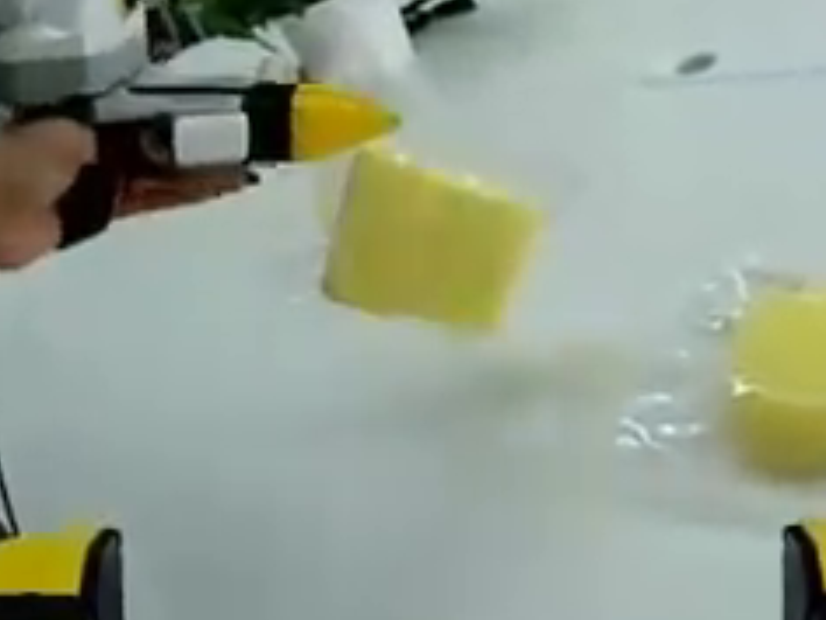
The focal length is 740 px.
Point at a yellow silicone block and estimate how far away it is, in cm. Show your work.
Pixel: (432, 243)
Opposite edges: (337, 215), (517, 282)
Size in pixels = √((517 − 337)² + (282 − 215)²) = 192 px
Real size ≈ 9.0 cm
Distance from the camera = focal length × real size / size in pixels = 740 × 9.0 / 192 = 34.7 cm
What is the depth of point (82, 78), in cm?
27.5
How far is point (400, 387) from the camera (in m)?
0.41
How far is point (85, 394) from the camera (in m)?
0.54
